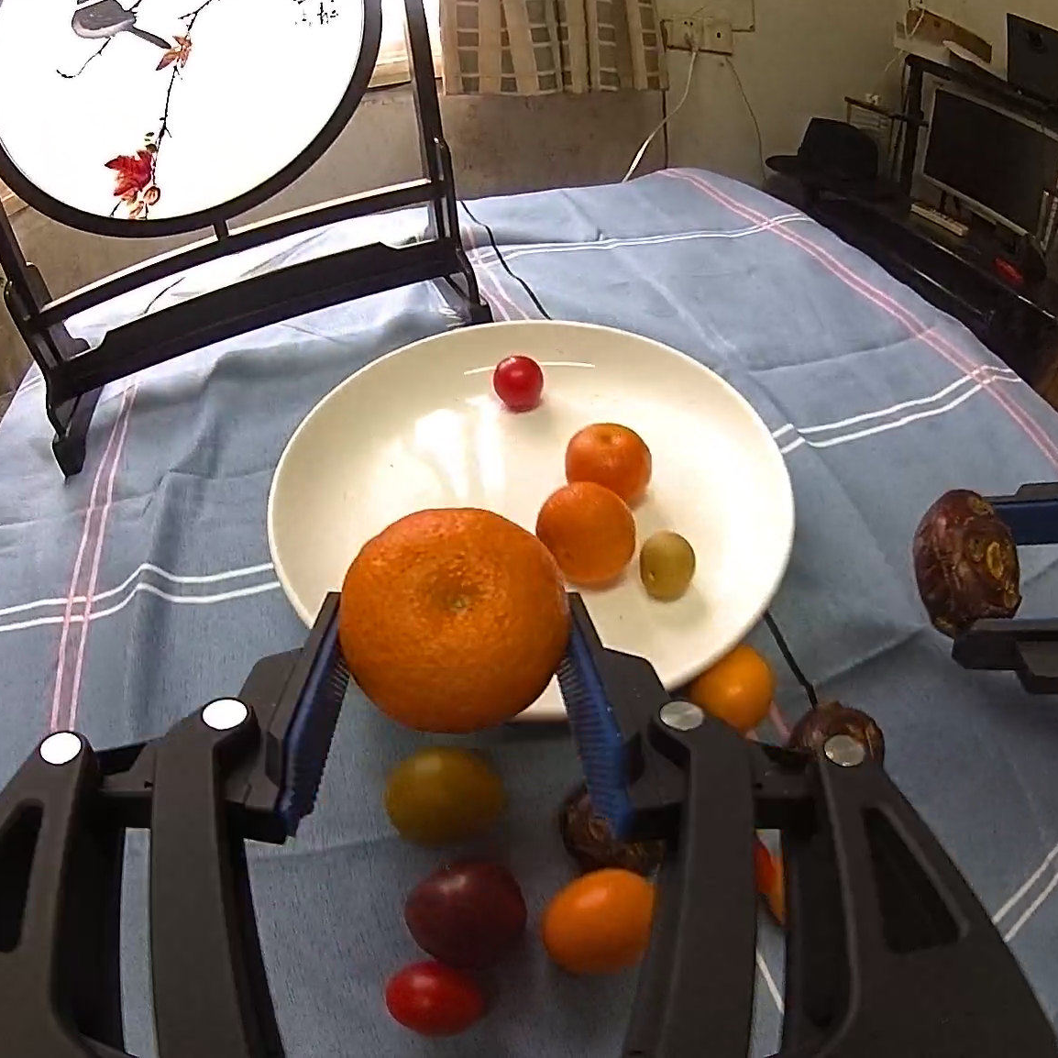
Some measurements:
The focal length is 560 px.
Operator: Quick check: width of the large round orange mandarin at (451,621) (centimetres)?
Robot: approx. 4.2 cm
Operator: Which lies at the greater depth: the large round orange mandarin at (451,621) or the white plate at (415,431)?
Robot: the white plate
